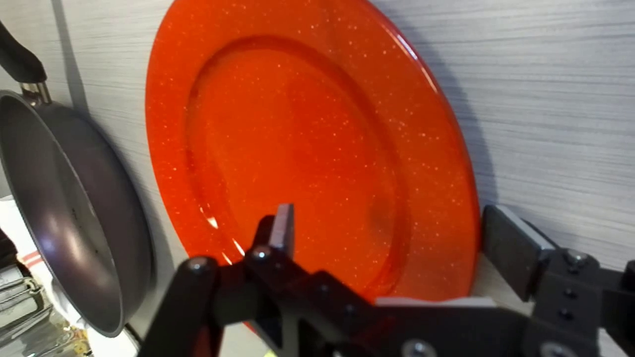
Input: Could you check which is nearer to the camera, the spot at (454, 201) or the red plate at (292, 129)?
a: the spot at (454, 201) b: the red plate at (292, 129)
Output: a
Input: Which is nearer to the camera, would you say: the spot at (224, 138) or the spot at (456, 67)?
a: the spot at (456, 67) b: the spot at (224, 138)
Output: a
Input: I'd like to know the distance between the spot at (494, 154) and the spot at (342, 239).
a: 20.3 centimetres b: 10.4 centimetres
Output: b
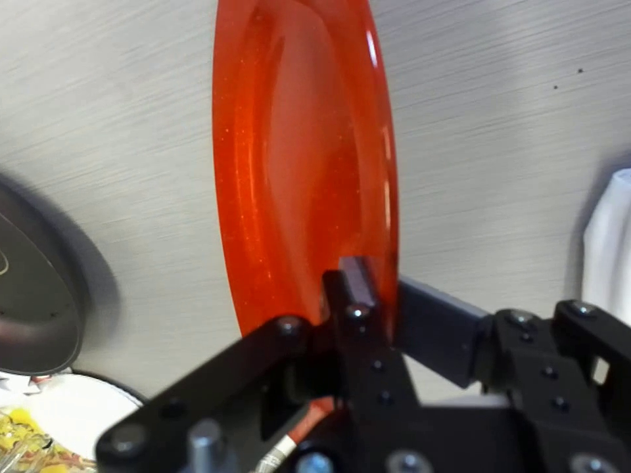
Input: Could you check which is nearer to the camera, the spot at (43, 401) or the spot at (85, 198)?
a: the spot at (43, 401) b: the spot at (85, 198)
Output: b
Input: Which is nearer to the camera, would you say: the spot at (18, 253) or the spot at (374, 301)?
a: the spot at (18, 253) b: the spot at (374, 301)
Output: b
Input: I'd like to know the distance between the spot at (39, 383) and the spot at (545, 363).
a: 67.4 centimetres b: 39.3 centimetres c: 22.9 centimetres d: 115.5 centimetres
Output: a
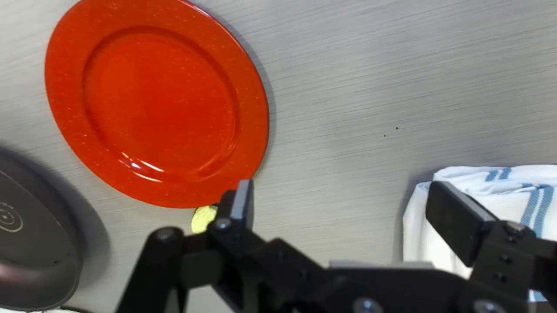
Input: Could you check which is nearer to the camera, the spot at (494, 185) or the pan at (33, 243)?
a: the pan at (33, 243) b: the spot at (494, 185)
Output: b
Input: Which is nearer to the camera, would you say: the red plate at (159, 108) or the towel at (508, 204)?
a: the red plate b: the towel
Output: b
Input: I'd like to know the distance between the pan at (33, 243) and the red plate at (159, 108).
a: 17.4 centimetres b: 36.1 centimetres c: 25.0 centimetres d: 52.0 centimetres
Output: b
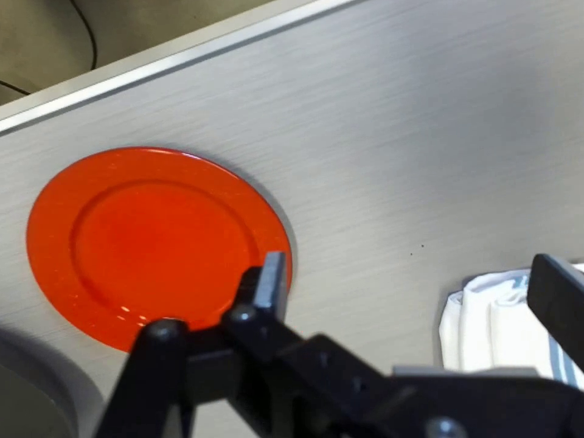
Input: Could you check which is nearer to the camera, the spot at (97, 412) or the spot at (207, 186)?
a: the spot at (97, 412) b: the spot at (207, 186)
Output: b
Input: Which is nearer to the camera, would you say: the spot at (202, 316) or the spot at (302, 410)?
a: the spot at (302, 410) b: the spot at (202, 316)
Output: a
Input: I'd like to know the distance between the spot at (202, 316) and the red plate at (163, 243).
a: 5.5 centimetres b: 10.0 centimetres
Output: b
